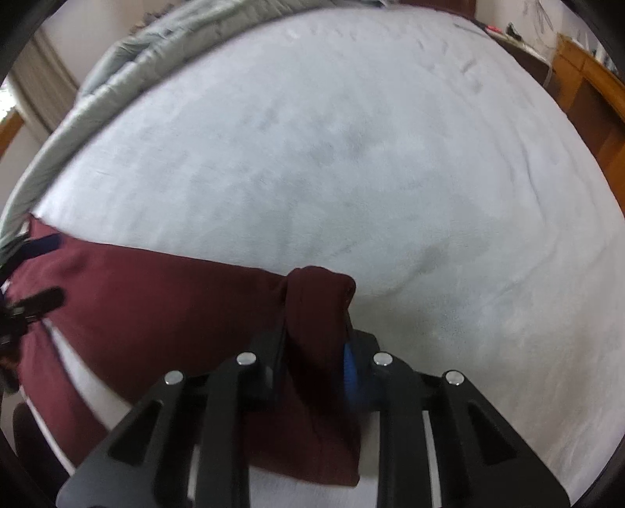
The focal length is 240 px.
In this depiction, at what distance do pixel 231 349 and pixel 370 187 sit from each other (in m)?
0.158

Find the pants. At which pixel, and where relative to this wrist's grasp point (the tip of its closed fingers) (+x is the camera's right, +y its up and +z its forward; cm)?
[156,297], offset (-13.1, 0.5, 3.7)

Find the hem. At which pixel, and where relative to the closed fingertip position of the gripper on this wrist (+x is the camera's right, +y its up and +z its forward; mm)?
(318,288), offset (1, 21, -2)

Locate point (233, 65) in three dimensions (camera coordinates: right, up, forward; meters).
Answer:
(-0.186, 0.444, 0.392)

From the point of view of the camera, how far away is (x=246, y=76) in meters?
0.342

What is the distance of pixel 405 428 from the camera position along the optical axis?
48mm

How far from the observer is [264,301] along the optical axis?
145 mm

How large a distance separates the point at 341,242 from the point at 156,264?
0.531 ft

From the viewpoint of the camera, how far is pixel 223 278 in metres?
0.158

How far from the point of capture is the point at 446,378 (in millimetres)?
65

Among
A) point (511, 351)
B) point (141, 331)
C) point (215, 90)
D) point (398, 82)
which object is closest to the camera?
point (511, 351)

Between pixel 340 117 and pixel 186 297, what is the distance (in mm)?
237

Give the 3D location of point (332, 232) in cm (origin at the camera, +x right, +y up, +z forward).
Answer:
(1.3, 1.9, 17.3)

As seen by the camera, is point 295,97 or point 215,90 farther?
point 215,90

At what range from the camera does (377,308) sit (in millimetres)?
142

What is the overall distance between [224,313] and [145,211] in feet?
0.625

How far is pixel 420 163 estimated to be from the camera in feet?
0.610

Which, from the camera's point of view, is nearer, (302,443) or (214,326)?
(302,443)

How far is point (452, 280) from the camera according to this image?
0.140 meters
